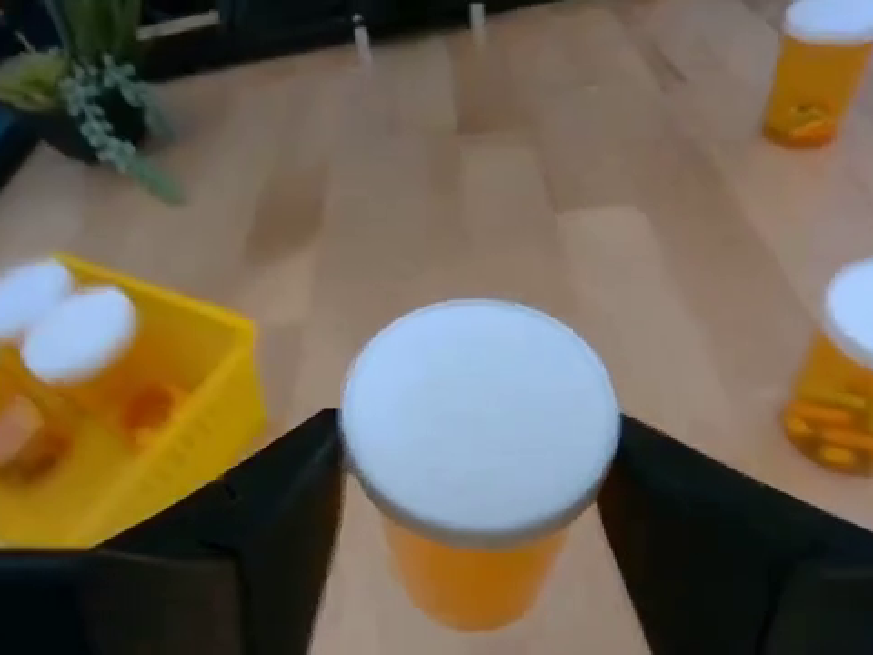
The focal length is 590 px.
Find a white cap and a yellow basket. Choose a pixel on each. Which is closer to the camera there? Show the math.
White cap: at (481, 415), depth ≈ 9.2 cm
Yellow basket: at (157, 475), depth ≈ 20.9 cm
Depths: 9.2 < 20.9
Answer: white cap
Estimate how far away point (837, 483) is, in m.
0.207
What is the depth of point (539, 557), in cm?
9.5
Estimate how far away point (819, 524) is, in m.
0.063
